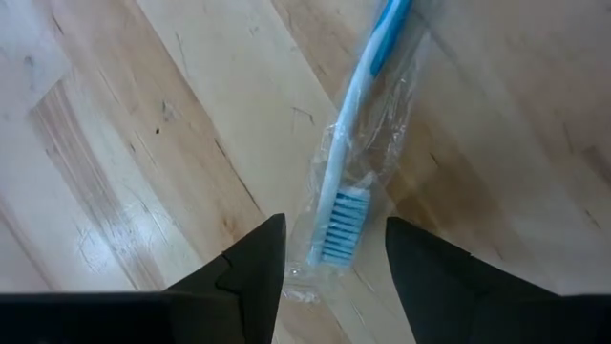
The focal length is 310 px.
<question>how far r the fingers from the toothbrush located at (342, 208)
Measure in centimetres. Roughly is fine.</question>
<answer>Around 1 cm</answer>
